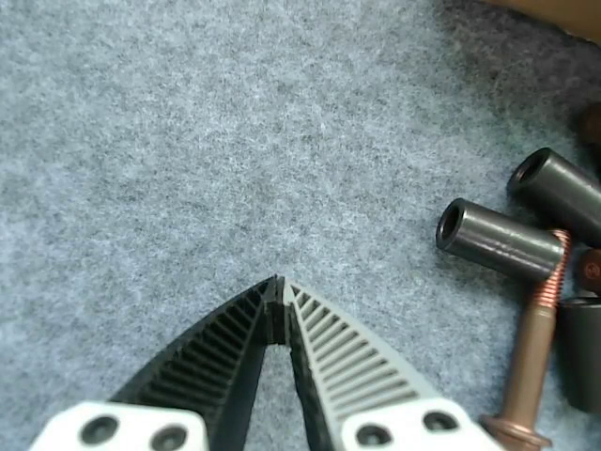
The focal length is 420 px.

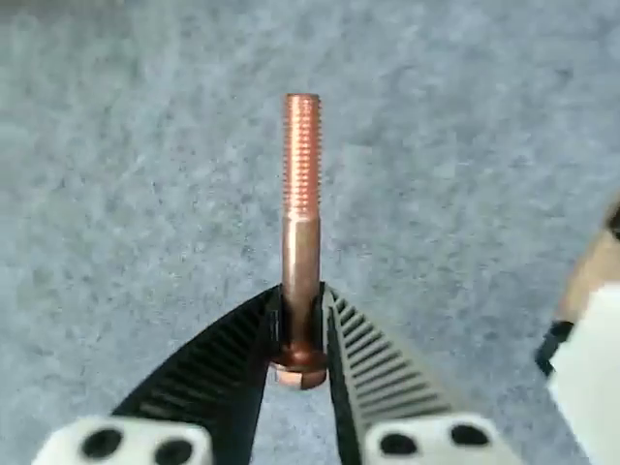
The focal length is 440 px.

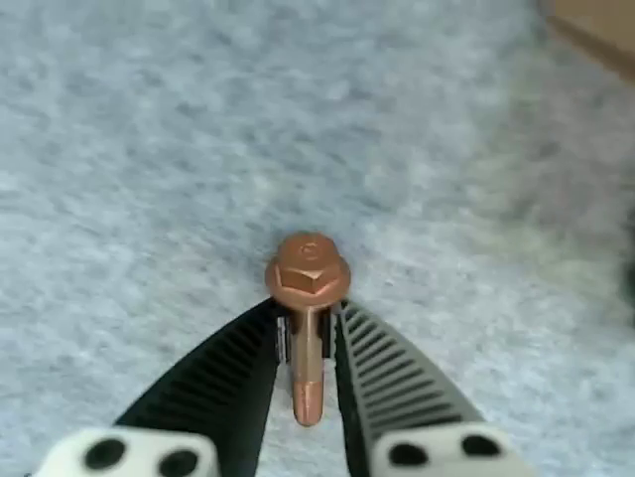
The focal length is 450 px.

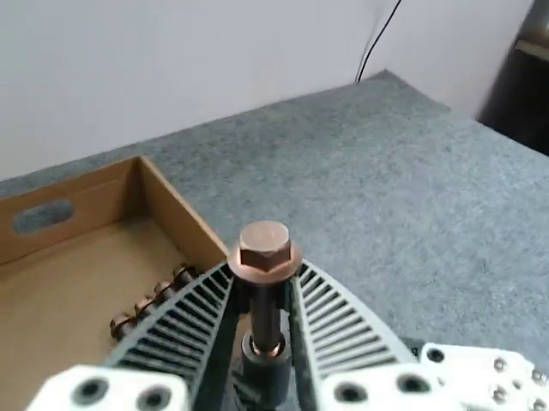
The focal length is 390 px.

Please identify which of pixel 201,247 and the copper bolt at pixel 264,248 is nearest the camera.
copper bolt at pixel 264,248
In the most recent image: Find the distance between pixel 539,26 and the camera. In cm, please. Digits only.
95.1
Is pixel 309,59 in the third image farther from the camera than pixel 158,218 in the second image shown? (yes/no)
no
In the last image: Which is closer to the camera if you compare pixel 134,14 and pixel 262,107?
pixel 134,14
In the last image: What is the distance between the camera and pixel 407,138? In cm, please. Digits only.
52.1
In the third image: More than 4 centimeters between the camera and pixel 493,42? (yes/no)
yes
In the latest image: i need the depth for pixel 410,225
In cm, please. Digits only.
39.1
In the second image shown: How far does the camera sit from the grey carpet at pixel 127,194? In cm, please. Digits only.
16.1
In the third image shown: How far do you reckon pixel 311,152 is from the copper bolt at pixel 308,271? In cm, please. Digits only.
2.8
